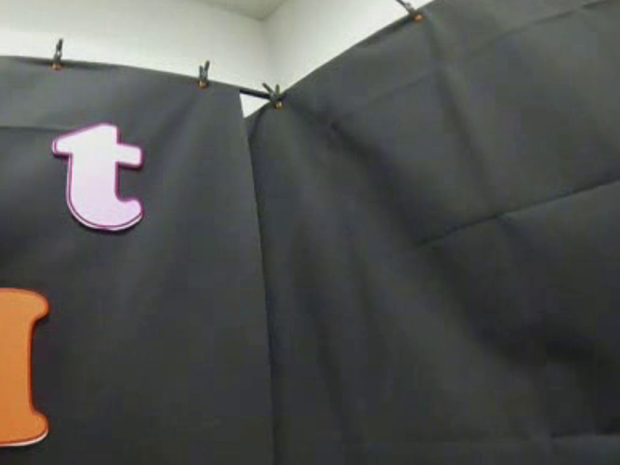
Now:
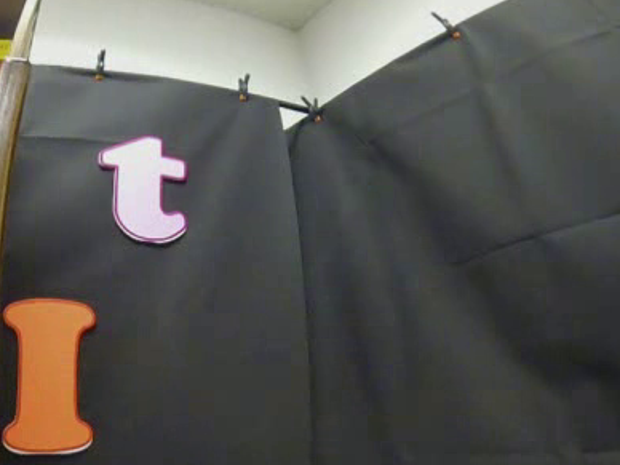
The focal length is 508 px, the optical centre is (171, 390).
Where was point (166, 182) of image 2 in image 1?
[122, 169]
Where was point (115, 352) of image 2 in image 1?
[70, 341]
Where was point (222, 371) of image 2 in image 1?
[180, 359]
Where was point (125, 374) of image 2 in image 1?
[80, 363]
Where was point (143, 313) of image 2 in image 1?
[98, 301]
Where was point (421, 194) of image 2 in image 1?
[381, 176]
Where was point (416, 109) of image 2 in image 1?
[376, 91]
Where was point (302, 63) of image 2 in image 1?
[268, 51]
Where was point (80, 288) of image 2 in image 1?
[33, 277]
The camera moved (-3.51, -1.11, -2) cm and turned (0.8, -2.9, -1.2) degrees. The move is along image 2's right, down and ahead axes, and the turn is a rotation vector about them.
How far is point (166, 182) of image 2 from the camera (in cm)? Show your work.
Same point in image 1: (122, 169)
Lens distortion: too large to triangulate
Depth by eye ~ 109.6 cm
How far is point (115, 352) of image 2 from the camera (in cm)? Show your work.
Same point in image 1: (70, 341)
Lens distortion: too large to triangulate
Depth by eye ~ 101.5 cm
